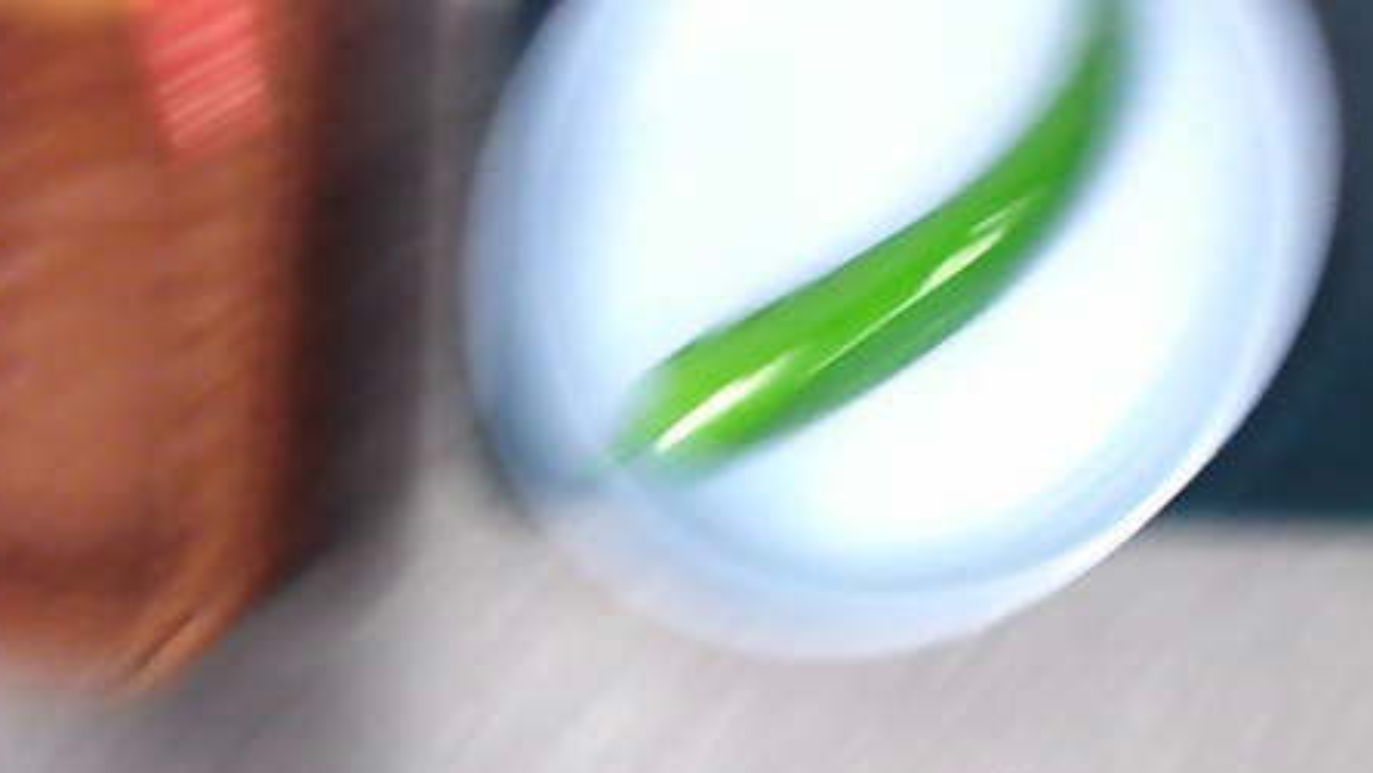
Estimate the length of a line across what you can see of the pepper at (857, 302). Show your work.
Real size ≈ 14.3 cm
Edge pixels: (684, 469), (1126, 45)
Size in the image = √((1126 − 684)² + (469 − 45)²) = 612 px
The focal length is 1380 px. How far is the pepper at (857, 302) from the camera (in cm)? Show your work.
Distance = focal length × real size ÷ size in the image = 1380 × 14.3 ÷ 612 = 32.2 cm
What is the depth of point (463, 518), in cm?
39.4
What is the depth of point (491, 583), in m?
0.389
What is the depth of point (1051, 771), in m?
0.326
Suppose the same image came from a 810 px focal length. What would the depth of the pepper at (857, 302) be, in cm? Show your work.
Distance = focal length × real size ÷ size in the image = 810 × 14.3 ÷ 612 = 18.9 cm
